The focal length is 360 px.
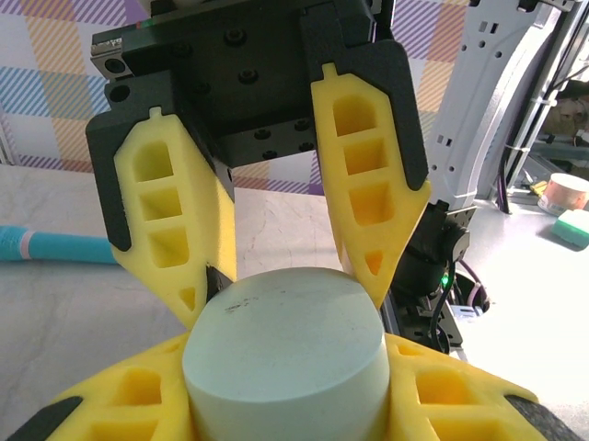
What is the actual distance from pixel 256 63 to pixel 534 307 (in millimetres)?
535

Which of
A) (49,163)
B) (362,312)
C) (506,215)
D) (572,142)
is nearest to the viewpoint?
(362,312)

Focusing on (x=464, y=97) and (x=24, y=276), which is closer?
(x=464, y=97)

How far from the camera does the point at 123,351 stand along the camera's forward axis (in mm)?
369

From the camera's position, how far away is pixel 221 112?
0.131 meters

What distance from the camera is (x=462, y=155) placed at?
36.1 centimetres

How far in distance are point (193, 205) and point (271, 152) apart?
0.067 metres

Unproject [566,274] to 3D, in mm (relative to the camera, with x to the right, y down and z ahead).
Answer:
(432, 82, 557)

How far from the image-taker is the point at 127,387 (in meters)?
0.071

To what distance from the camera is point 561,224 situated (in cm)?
64.2

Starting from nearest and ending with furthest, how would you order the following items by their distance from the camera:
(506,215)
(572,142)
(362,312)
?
1. (362,312)
2. (506,215)
3. (572,142)

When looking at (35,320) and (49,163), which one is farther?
(49,163)

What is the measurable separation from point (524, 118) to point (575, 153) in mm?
602

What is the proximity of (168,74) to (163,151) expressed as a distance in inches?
0.88

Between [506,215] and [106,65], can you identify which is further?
[506,215]

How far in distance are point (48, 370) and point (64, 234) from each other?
0.184 metres

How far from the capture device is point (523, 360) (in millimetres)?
410

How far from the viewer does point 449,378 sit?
0.238ft

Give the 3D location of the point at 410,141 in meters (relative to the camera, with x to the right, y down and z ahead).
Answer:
(0.031, -0.020, 0.091)

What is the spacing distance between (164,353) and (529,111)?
2.449 feet

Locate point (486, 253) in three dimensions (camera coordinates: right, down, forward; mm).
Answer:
(323, 52, 588)

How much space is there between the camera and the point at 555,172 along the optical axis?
933 mm

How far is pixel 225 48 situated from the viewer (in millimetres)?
106
